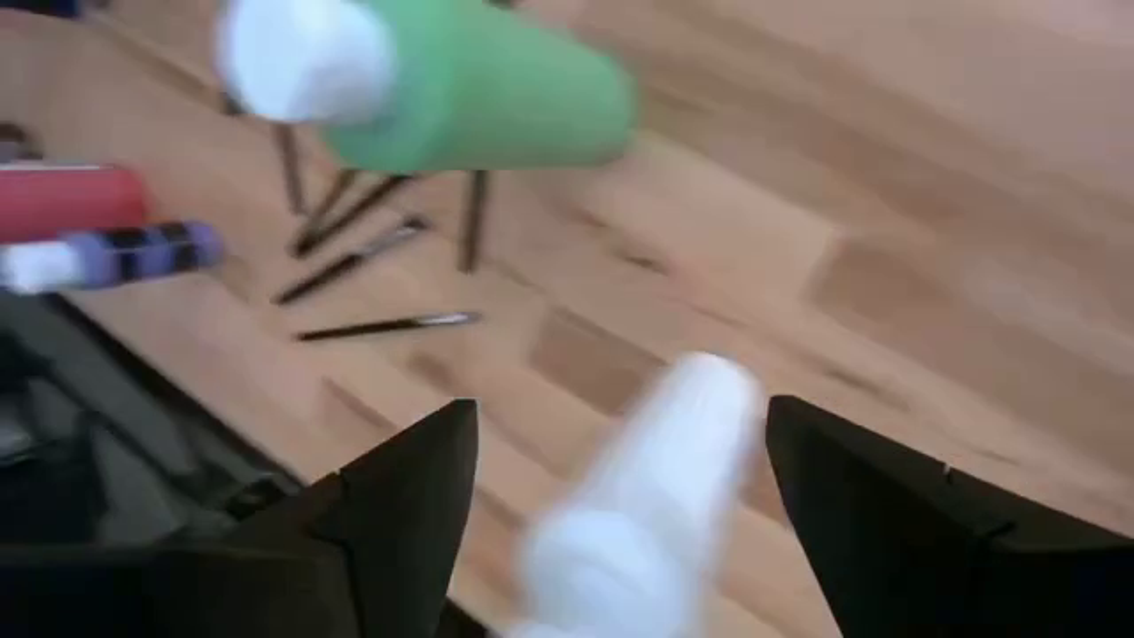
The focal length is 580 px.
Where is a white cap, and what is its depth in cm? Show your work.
Position in the image: (309, 55)
Endpoints: (220, 62), (396, 62)
Span in the image = 396 − 220 = 176 px
True span ≈ 3.8 cm
Distance = focal length × true span / span in the image = 580 × 3.8 / 176 = 12.5 cm
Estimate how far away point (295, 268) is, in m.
0.356
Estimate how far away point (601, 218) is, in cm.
26.8
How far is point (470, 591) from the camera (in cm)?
37.0
